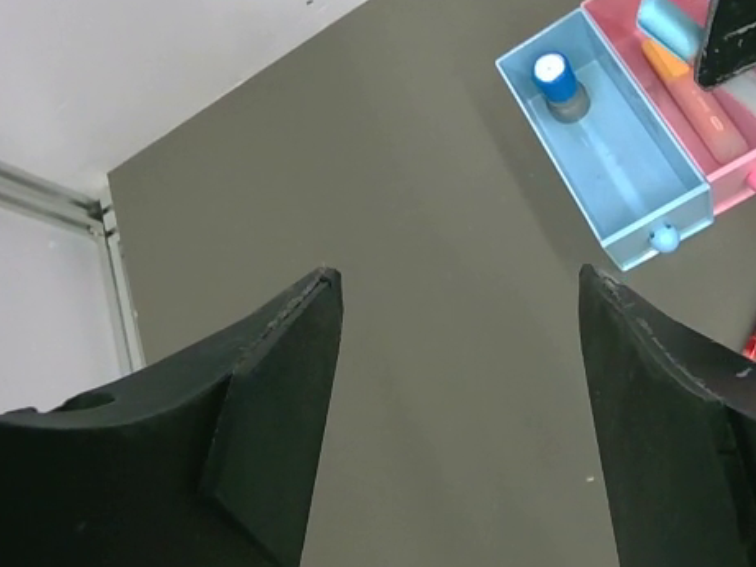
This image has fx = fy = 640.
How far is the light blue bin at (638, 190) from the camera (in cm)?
46.3
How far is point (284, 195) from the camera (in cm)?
59.3
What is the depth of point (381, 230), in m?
0.546
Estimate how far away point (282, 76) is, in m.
0.644
